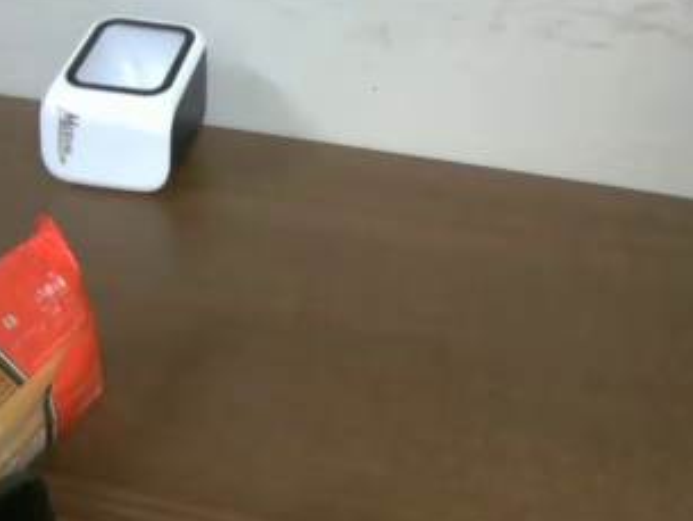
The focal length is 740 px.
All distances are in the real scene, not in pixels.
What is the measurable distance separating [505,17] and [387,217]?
0.187 metres

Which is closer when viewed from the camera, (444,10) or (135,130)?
(135,130)

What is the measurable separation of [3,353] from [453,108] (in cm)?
41.5

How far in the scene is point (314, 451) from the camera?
334mm

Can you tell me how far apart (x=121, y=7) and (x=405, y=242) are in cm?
31.6

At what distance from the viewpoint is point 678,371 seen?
40.3 centimetres

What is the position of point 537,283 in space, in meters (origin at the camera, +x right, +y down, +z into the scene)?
(0.125, 0.015, 0.474)

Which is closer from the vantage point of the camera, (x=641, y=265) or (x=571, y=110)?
(x=641, y=265)

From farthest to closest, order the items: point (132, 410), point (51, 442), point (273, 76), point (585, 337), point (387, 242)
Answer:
point (273, 76), point (387, 242), point (585, 337), point (132, 410), point (51, 442)

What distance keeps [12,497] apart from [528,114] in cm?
56.4

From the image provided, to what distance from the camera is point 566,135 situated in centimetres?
60.3

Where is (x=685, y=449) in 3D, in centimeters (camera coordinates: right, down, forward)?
(16.7, 9.3, 35.1)

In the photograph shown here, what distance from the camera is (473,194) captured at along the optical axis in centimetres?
58.2

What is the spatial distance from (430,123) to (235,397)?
1.111 ft

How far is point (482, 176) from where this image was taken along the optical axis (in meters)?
0.614

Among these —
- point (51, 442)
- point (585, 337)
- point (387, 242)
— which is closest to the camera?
point (51, 442)

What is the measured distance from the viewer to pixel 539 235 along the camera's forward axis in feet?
1.741

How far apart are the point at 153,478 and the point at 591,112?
0.446m

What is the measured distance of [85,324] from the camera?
0.333 meters

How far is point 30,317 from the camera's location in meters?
0.313

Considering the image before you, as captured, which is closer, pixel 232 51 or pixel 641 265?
pixel 641 265

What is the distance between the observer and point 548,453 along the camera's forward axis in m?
0.341

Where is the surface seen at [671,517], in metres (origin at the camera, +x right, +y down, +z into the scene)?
(0.143, 0.113, 0.313)
